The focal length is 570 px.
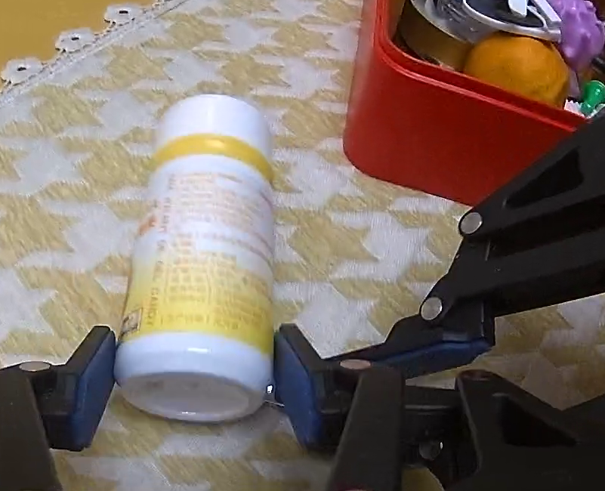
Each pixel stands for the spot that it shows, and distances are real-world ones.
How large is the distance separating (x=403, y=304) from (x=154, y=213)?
0.101 metres

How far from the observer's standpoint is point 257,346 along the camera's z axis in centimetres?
14.4

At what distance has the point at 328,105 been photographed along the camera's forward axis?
0.267 meters

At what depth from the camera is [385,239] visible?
22.8cm

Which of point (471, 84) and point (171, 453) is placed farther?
point (471, 84)

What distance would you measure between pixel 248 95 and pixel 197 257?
5.26 inches

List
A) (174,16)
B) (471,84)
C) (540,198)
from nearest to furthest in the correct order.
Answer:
(540,198)
(471,84)
(174,16)

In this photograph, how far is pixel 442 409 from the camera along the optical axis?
0.338 ft

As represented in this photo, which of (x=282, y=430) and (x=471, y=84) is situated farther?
(x=471, y=84)

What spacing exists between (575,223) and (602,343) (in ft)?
0.356

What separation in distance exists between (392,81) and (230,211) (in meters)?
0.087

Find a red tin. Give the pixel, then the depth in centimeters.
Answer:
(427, 123), 21.6 centimeters

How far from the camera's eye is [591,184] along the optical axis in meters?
0.135

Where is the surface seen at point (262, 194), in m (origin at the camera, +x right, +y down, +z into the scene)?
(-0.012, -0.016, 0.176)

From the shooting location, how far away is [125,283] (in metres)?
0.195

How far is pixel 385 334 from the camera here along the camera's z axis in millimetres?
205

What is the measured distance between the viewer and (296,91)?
0.882ft

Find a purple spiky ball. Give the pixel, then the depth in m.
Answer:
(578, 19), 0.285 m

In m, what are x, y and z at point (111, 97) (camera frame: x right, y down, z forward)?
(-0.087, -0.069, 0.244)

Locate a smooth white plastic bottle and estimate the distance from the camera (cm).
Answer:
(200, 260), 14.9 cm
